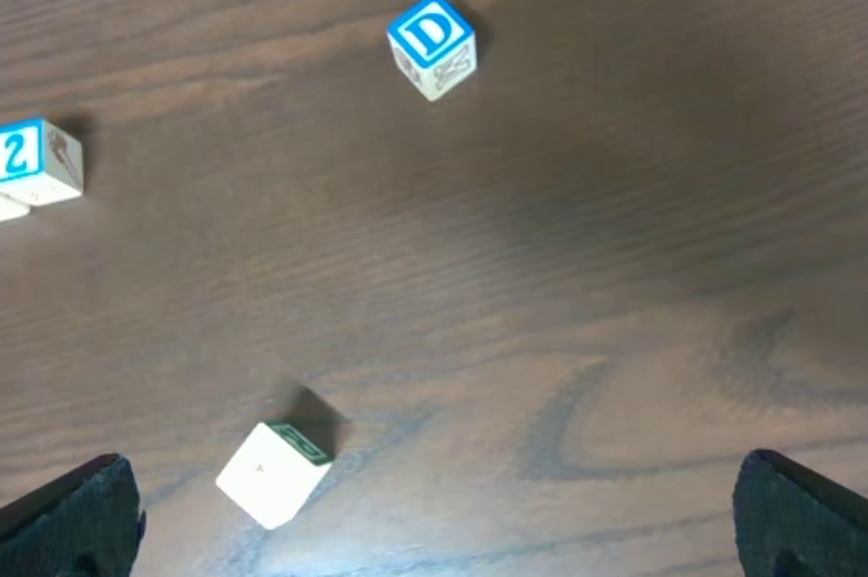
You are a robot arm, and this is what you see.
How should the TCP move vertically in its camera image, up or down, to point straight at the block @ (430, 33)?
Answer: Up.
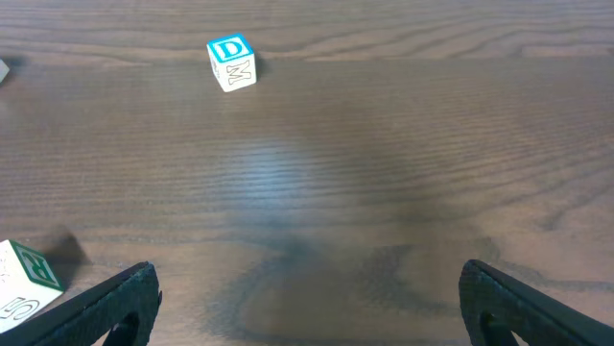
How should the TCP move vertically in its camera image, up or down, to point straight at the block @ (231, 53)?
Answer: Up.
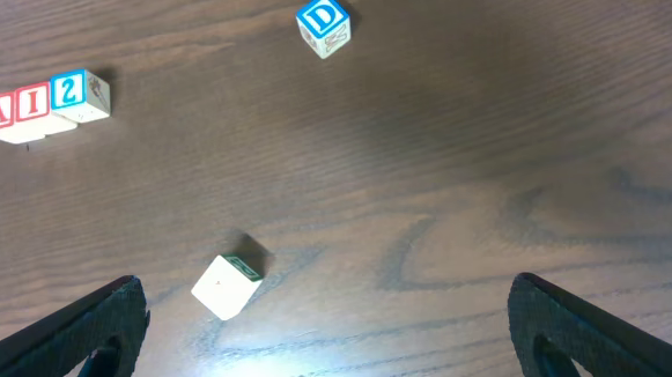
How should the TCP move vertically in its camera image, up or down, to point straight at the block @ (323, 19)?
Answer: Up.
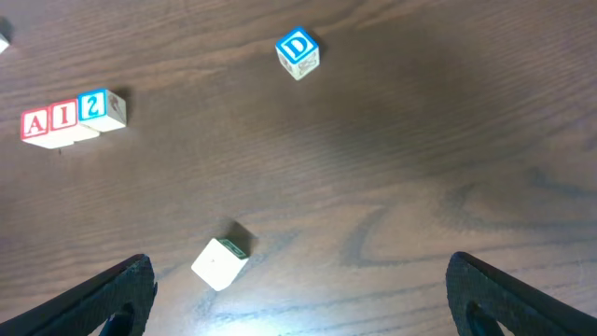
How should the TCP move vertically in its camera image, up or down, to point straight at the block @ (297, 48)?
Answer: Up.
